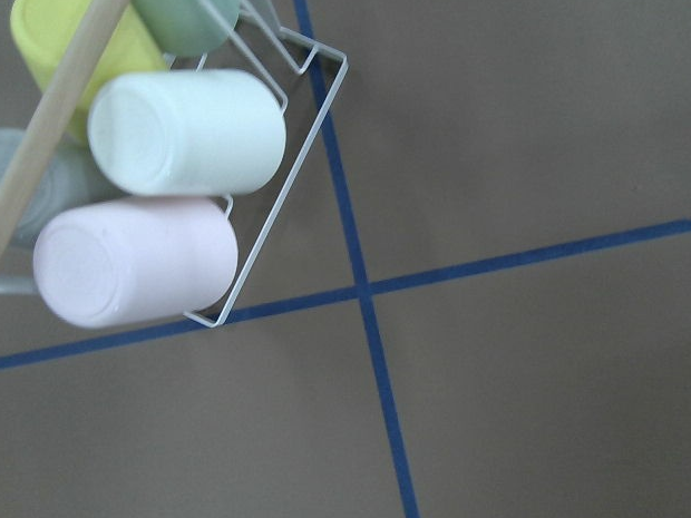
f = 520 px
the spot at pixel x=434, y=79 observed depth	38.8 centimeters.
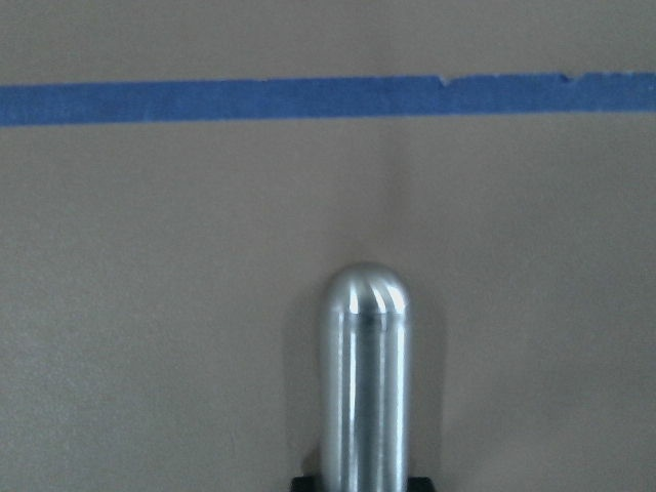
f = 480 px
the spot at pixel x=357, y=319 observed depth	12.9 centimeters.
